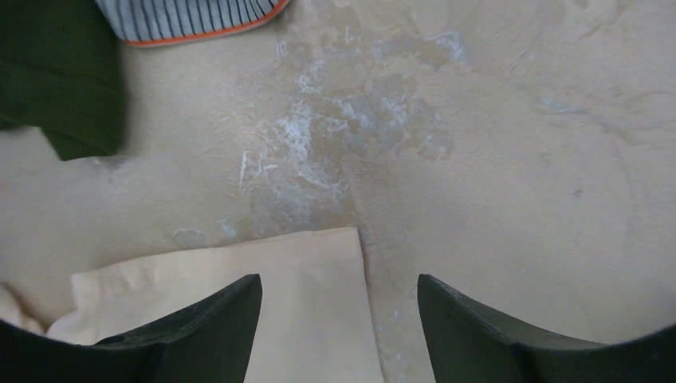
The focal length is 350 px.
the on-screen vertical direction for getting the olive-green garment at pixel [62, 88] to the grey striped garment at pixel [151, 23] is up
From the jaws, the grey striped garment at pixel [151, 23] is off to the left as seen in the photo.
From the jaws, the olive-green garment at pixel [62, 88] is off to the left as seen in the photo.
